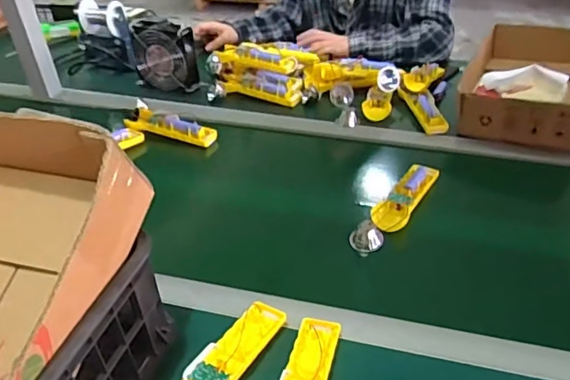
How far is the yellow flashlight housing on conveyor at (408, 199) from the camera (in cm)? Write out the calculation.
Edge pixels: (434, 168), (378, 228)
True size ≈ 12.3 cm
Apparent size = sqrt((434 - 378)^2 + (228 - 168)^2) = 82 px
Focal length ≈ 510 px
Depth = focal length * true size / apparent size = 510 * 12.3 / 82 = 76.5 cm
